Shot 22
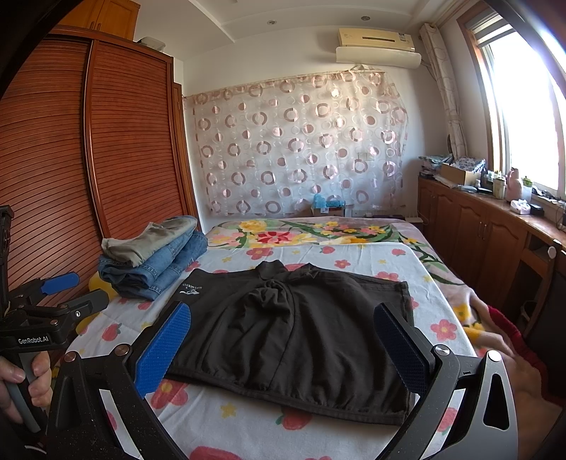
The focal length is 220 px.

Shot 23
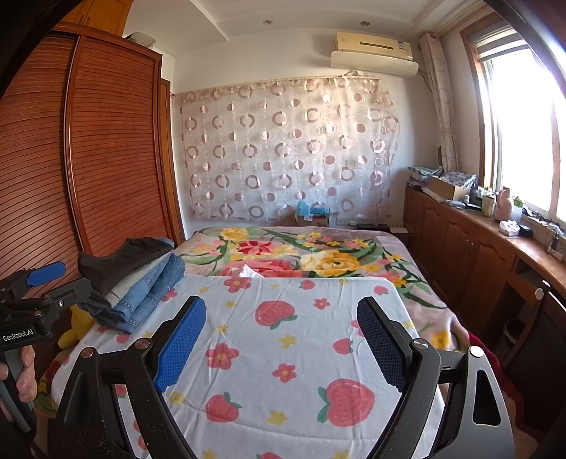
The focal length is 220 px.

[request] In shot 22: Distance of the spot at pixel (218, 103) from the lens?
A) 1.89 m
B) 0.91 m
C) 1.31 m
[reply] A
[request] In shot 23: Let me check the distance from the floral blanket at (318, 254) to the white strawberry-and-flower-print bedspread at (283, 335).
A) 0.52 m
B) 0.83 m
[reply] B
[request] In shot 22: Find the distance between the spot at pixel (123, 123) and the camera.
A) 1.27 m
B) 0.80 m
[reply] B
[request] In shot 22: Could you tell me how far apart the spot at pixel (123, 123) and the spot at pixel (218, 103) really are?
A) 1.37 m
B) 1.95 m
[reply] A
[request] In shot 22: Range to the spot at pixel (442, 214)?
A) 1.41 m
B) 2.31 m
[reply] A
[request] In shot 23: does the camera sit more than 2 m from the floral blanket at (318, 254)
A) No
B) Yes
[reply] A
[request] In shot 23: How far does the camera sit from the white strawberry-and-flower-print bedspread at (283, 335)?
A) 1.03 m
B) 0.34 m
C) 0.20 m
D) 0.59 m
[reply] B
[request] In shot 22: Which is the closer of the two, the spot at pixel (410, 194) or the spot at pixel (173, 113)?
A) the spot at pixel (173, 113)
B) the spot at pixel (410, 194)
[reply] A
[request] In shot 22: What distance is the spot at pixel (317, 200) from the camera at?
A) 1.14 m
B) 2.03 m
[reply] B
